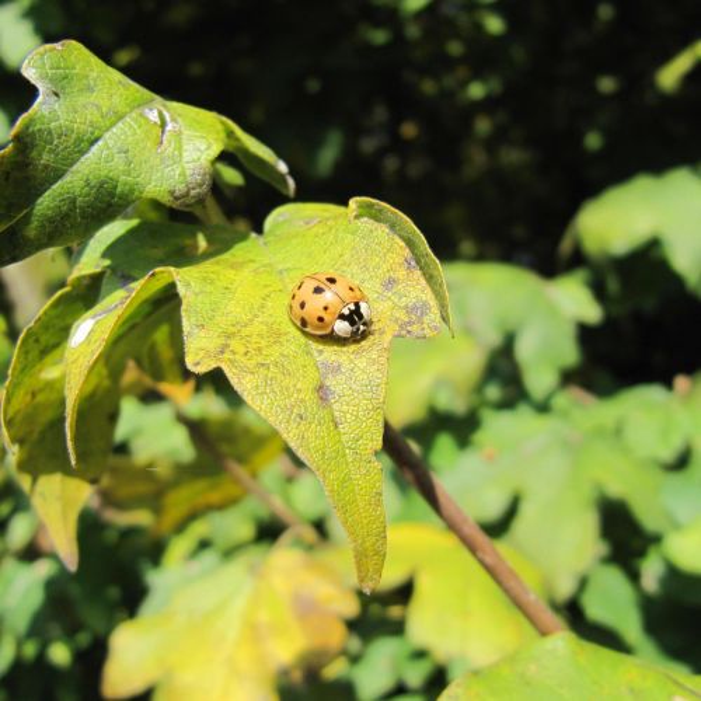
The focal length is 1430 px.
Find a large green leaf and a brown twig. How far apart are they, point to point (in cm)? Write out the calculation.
Large green leaf: at (268, 337), depth ≈ 10.5 cm
Brown twig: at (467, 532), depth ≈ 12.2 cm
Offset across the image ≈ 2.3 cm
Depth offset = 12.2 − 10.5 = 1.7 cm
Distance = √(offset across the image² + depth offset²) = √(2.3² + 1.7²) = 2.9 cm
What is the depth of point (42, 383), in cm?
12.0
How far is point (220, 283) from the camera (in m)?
0.11
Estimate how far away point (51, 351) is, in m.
0.12
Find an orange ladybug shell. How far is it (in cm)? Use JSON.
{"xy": [321, 300], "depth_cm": 10.7}
